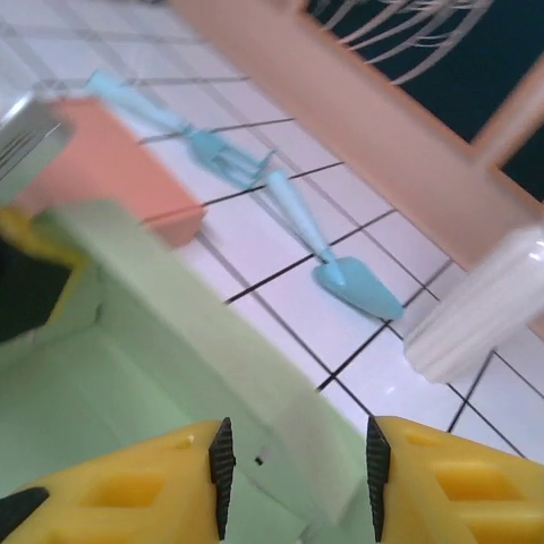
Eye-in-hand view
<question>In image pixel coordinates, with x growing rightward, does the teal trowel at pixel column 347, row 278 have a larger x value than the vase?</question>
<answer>no</answer>
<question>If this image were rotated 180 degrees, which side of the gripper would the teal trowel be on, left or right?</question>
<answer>left</answer>
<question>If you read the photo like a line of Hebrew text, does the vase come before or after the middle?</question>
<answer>before</answer>
